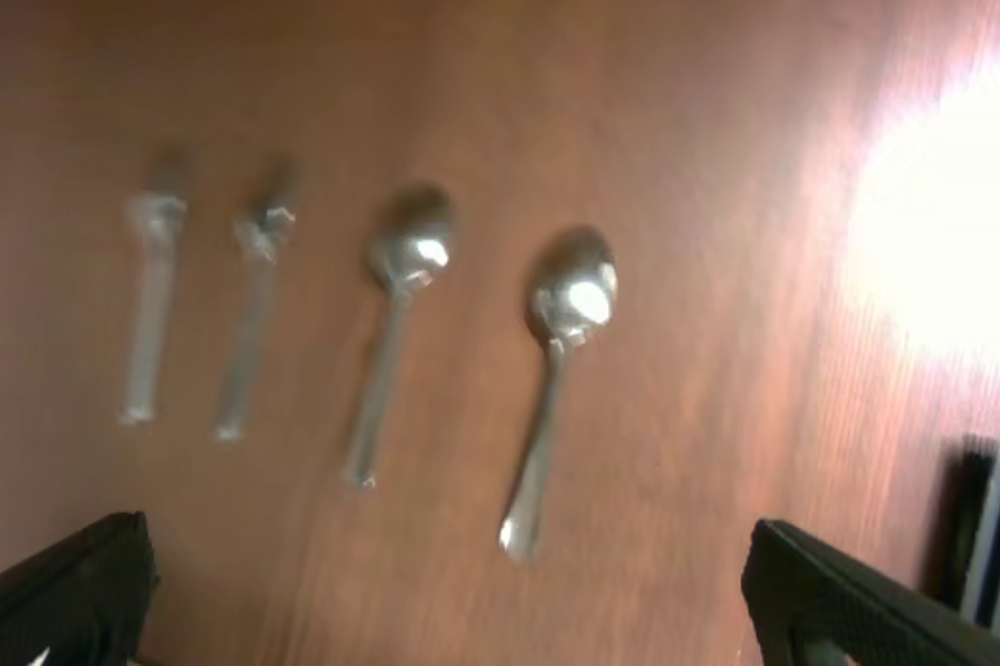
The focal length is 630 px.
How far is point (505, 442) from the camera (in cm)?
36.4
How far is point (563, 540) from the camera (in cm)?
35.3
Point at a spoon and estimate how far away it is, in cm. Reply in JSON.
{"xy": [574, 281], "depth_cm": 36.0}
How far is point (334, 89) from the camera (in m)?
0.404
